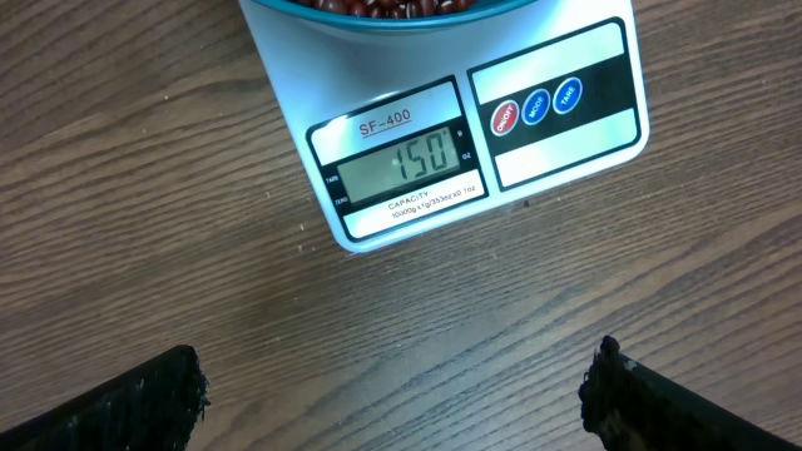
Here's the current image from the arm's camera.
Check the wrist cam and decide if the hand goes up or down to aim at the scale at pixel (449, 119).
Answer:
Shift up, then it points at the scale.
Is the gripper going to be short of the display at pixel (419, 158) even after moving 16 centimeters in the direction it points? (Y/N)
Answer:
N
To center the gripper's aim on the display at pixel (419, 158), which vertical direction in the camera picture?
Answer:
Up in the wrist-cam view.
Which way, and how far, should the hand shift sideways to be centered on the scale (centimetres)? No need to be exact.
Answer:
Probably 2 centimeters right.
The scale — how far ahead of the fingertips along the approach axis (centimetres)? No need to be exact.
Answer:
Roughly 11 centimeters ahead of the tips.
